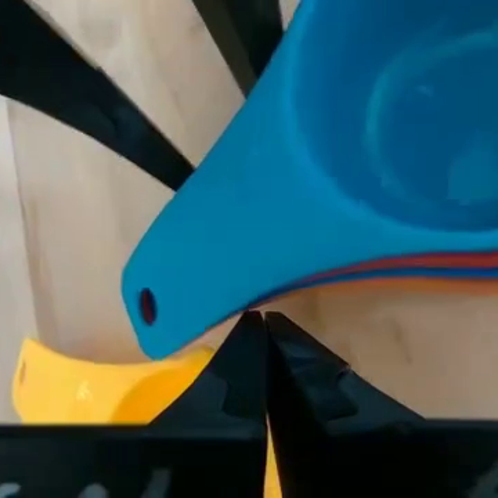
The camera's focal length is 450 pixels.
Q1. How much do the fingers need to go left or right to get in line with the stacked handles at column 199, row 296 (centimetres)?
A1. Around 1.6 centimetres to the left.

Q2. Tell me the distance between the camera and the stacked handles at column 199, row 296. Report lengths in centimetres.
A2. The camera is 10.8 centimetres from the stacked handles at column 199, row 296.

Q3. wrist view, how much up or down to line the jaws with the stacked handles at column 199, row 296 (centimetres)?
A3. That's 0.7 centimetres up, gripper frame.

